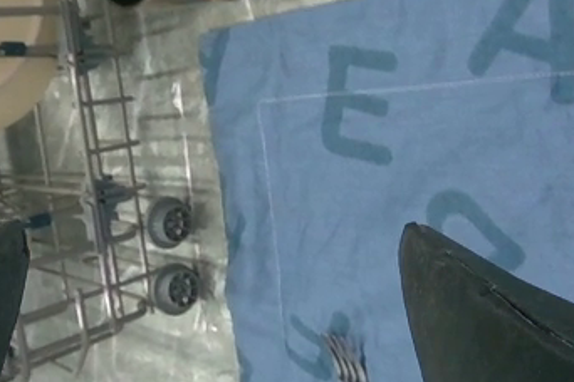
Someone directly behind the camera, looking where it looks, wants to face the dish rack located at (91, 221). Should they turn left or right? left
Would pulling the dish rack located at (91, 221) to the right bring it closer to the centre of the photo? yes
